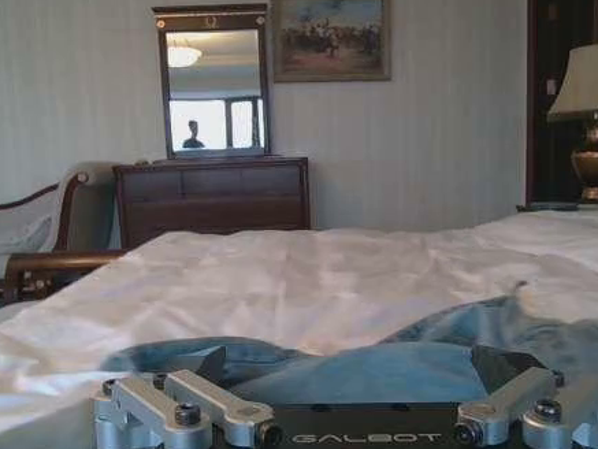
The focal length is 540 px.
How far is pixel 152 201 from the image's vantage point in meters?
3.280

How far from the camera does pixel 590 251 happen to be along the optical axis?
1057 millimetres

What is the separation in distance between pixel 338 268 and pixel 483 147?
2912 mm

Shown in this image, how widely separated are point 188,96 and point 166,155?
16.58 inches

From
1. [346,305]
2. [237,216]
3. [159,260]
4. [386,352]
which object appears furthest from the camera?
[237,216]

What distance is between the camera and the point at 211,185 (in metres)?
3.276

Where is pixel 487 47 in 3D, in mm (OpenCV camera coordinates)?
(1304, -1224, 3683)

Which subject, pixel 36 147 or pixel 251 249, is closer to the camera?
pixel 251 249

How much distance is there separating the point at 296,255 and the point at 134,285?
15.94 inches

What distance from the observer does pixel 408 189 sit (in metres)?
3.784

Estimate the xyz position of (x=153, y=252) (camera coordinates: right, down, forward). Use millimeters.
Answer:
(-379, 74, 1431)

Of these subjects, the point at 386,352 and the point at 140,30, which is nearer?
the point at 386,352

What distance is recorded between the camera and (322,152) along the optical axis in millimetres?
3744

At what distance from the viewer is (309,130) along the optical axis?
3.726 m

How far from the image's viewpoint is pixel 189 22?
358.4 centimetres

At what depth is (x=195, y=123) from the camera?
3.675m

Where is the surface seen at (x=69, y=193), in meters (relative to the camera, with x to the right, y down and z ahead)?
(-1.256, -0.168, 3.003)

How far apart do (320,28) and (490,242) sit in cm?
254.2

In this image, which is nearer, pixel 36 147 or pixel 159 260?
pixel 159 260

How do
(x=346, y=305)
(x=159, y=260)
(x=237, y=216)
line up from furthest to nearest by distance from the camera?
(x=237, y=216) → (x=159, y=260) → (x=346, y=305)

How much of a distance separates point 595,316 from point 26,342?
0.797 meters

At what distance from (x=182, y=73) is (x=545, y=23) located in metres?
2.437

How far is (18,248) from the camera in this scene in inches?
121.91
